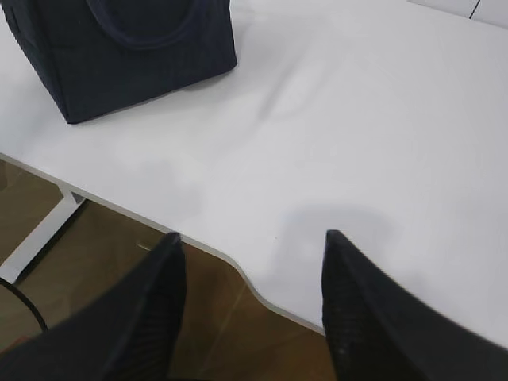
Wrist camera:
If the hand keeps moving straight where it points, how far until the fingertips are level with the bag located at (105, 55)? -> 32.8 cm or so.
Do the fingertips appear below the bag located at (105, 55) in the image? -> Yes.
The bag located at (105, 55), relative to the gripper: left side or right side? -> My answer: left.
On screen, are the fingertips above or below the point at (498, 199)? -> The fingertips appear below the point at (498, 199) in the photo.
